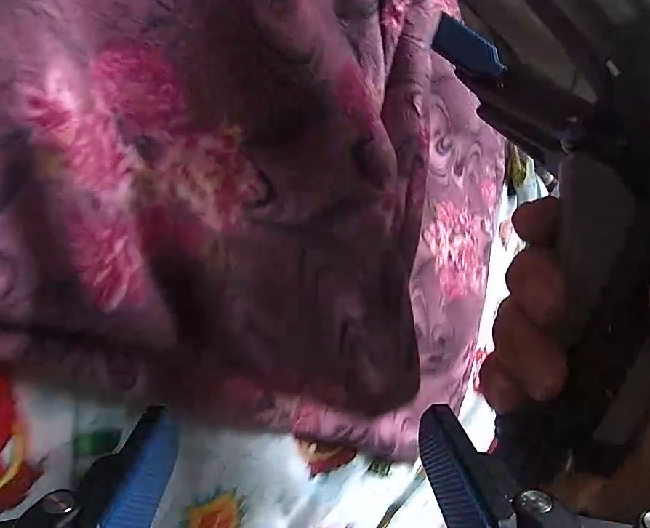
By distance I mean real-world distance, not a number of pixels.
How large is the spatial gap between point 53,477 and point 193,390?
0.06 m

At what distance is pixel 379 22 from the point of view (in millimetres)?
132

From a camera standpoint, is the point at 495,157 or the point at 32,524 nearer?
the point at 32,524

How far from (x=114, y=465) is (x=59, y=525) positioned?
22mm

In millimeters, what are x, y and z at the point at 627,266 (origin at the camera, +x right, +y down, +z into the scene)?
(68, -1, 84)

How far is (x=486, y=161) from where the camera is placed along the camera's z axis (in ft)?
0.97

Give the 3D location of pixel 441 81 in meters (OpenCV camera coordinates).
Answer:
(0.068, -0.107, 0.241)

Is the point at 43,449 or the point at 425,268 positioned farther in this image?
the point at 425,268

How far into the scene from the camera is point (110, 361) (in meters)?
0.11

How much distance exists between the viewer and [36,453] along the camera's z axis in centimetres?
10.2

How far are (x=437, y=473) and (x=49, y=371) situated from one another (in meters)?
0.11

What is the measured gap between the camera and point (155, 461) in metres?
0.09

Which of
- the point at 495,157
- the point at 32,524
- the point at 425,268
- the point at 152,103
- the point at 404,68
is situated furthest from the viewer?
the point at 495,157

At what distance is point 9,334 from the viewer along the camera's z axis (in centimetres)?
9.2

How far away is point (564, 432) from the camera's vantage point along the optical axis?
0.10 meters

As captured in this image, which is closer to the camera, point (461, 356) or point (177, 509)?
point (177, 509)

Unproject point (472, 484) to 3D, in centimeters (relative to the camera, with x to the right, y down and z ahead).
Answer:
(3.1, 4.5, 8.1)

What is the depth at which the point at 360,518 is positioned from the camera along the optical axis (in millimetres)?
228

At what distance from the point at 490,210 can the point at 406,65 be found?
0.18 meters

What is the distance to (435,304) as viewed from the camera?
24.1cm

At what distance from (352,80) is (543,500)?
112 mm

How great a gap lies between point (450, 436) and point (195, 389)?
8.1cm

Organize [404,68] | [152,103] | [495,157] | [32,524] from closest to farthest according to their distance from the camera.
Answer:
[32,524], [152,103], [404,68], [495,157]
